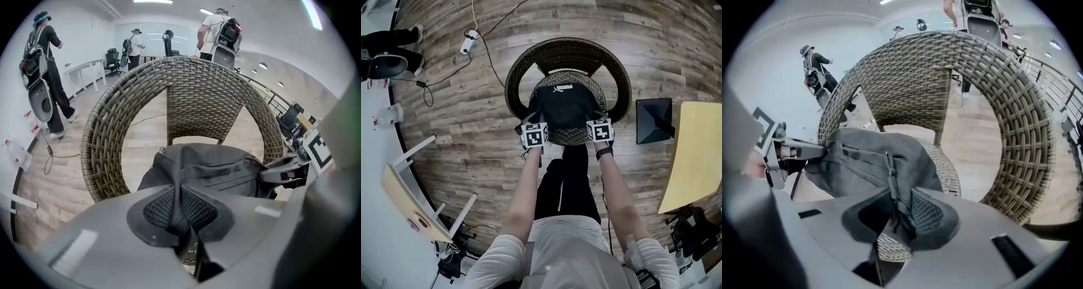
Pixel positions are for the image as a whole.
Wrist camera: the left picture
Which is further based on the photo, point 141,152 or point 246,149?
point 246,149

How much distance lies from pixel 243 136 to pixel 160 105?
1462mm

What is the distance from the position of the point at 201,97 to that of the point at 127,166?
0.84m

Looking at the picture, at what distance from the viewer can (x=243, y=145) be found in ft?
3.58

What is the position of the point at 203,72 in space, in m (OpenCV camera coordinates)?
(0.074, -0.205, 0.202)

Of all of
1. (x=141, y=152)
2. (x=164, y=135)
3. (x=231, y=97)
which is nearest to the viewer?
(x=231, y=97)

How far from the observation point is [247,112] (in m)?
2.03

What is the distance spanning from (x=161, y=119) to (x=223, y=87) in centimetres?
101.9

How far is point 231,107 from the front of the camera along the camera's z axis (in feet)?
0.88

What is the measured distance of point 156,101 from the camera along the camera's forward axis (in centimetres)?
138.1

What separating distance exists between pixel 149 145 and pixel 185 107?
74.3cm

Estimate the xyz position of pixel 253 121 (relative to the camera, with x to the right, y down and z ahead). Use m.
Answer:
(1.923, -0.537, 1.737)

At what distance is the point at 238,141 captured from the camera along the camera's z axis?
112.4 cm

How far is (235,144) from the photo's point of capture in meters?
1.08

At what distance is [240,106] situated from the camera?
0.859 ft

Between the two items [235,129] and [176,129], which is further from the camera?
[235,129]

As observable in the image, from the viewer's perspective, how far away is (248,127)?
4.788ft
